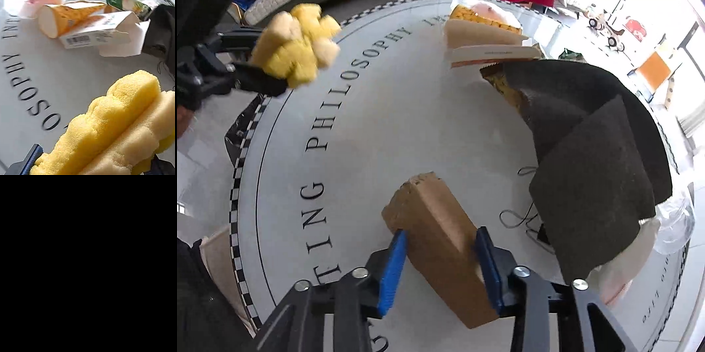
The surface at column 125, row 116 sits 3.3 inches from the camera.
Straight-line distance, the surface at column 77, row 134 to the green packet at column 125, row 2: 11.3 inches.
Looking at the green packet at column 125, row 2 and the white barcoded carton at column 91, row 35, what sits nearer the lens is the white barcoded carton.
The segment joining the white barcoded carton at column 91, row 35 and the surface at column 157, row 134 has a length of 6.9 inches.
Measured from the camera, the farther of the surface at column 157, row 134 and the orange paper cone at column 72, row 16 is the orange paper cone at column 72, row 16.
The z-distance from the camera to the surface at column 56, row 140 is 6.7 inches.
